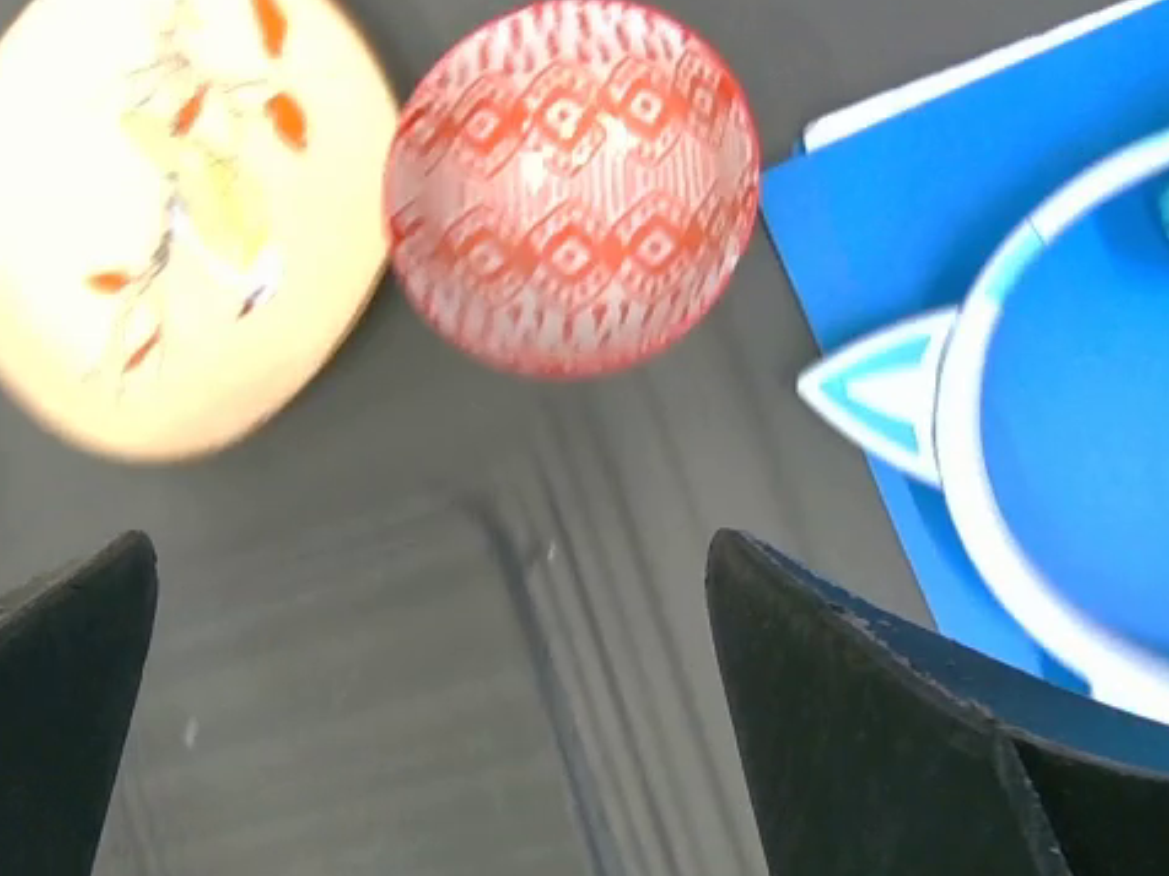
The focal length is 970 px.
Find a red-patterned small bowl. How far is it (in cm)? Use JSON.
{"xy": [573, 187], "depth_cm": 34.4}
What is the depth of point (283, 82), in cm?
37.1
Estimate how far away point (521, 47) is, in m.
0.313
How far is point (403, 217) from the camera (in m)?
0.317
